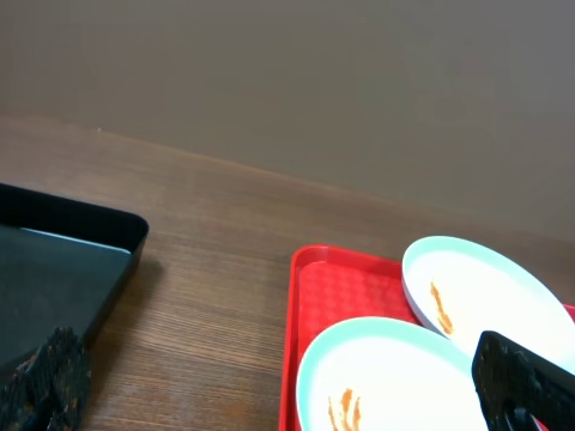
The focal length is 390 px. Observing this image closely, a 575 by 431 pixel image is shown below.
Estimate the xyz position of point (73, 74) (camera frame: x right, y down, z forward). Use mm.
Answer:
(-311, -205, 557)

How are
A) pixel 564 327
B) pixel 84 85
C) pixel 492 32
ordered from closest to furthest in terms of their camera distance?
pixel 564 327
pixel 492 32
pixel 84 85

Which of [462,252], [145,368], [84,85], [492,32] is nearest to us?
[145,368]

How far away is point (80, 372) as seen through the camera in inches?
3.62

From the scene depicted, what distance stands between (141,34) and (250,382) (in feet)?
1.564

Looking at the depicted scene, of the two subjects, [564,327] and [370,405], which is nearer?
[370,405]

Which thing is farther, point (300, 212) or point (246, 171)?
point (246, 171)

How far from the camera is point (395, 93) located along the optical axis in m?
0.557

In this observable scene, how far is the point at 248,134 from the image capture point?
594 mm

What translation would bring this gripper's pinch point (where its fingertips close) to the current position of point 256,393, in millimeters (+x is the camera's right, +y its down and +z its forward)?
(-19, 93, 181)

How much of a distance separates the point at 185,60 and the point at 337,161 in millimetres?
267

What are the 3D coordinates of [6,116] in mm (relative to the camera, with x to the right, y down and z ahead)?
(-412, -145, 558)

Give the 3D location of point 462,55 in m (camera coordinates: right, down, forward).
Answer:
(0.238, -0.217, 0.528)

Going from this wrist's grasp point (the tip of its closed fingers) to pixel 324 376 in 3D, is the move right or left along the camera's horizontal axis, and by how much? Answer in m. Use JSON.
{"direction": "right", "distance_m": 0.030}

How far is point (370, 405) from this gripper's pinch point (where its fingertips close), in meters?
0.229

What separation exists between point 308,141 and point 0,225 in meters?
0.405

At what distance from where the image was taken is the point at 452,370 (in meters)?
0.333

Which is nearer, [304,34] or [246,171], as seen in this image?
[304,34]

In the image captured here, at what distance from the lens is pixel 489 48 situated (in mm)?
523

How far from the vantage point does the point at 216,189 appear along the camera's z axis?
525 millimetres

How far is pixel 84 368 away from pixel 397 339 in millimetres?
299

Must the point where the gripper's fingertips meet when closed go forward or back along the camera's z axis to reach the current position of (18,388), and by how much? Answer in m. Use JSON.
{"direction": "back", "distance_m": 0.025}

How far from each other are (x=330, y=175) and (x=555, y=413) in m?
0.566

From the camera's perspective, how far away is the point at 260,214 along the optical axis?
49.7cm

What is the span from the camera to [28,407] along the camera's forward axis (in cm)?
7.3

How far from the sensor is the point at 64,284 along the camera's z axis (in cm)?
31.2

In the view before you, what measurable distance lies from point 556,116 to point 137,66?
61.0 centimetres
